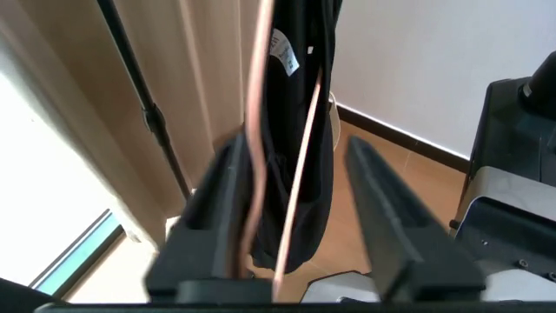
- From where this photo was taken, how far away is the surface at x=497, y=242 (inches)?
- The depth is 12.5in.
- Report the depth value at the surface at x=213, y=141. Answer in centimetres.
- It's 111.1cm away.
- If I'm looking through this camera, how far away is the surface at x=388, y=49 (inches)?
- Estimated at 48.5in.
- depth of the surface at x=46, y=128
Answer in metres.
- It's about 0.508m away.
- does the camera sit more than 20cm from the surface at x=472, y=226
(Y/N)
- Y
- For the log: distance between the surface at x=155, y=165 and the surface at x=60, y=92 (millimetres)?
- About 433mm.
